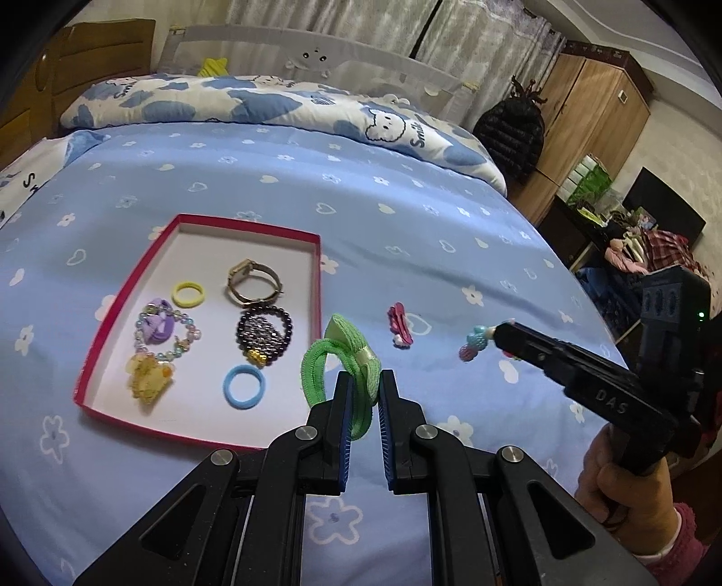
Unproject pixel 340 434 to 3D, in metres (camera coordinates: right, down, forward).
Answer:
(-0.007, 0.038, 0.080)

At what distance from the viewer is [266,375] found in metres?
0.237

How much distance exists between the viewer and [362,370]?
117 mm

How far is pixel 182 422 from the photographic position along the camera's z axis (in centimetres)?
17.8

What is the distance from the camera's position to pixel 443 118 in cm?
138.1

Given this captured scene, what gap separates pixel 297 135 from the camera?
75.0 centimetres

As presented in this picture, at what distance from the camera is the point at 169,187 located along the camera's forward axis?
1.273 feet

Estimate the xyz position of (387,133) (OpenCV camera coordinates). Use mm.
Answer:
(85, -662, 903)

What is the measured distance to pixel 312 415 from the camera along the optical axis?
91 mm

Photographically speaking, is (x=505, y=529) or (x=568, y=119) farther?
(x=568, y=119)

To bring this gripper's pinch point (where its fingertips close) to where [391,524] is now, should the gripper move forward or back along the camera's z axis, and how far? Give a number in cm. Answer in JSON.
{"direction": "forward", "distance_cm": 4.1}

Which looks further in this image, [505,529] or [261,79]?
[261,79]

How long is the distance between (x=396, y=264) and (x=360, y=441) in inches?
11.02

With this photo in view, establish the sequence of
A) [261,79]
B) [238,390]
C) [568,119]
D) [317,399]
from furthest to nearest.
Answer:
[568,119]
[261,79]
[238,390]
[317,399]

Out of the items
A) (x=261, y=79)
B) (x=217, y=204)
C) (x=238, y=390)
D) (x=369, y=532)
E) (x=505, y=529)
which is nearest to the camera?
(x=505, y=529)

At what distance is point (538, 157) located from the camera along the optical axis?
1.684m

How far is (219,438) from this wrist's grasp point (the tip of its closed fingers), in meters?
0.142

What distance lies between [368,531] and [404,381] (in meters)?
0.155

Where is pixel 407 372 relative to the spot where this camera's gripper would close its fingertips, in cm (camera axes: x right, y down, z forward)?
(4.5, 3.1, 16.1)

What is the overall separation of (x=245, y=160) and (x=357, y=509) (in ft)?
2.175

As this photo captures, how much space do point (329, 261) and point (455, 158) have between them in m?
0.954

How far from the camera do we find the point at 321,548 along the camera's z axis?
14.6 centimetres

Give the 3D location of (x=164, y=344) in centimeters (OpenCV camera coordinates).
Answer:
(-19.0, 3.3, 21.5)

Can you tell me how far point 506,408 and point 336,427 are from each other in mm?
286

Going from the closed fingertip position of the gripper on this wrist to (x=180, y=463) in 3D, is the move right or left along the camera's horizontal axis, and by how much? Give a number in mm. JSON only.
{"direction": "left", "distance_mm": 140}

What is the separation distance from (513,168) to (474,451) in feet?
7.889

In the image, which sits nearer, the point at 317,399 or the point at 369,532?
the point at 317,399
